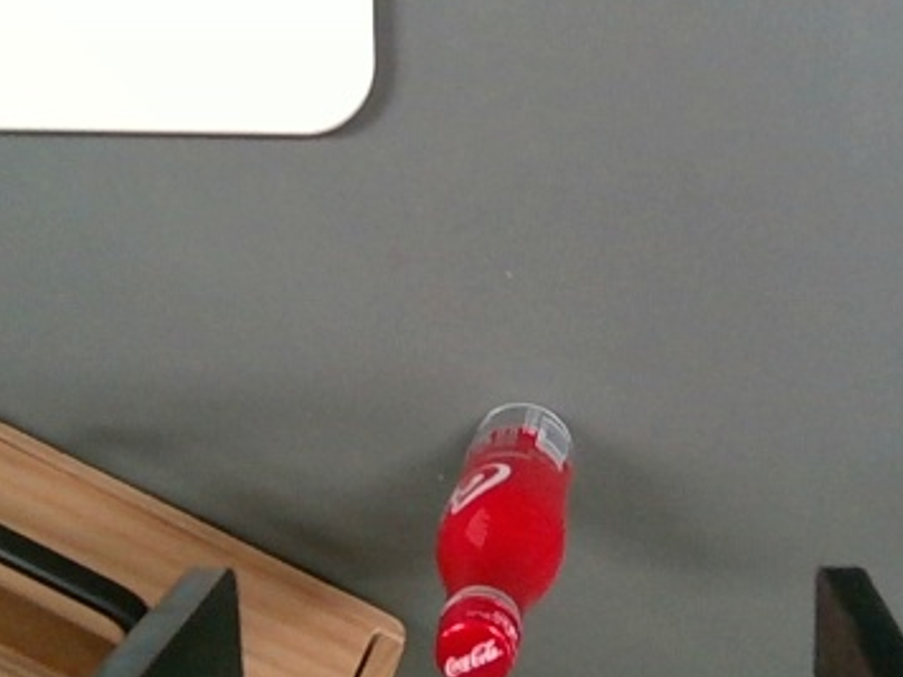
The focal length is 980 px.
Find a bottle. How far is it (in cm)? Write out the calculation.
Position in the image: (500, 533)
Edge pixels: (440, 527), (558, 567)
Apparent size = √((558 − 440)² + (567 − 527)²) = 125 px
Real size ≈ 5.0 cm
Distance from the camera = focal length × real size / apparent size = 980 × 5.0 / 125 = 39.2 cm
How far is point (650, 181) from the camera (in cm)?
47.9
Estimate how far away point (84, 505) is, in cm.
46.6
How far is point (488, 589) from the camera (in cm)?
35.8
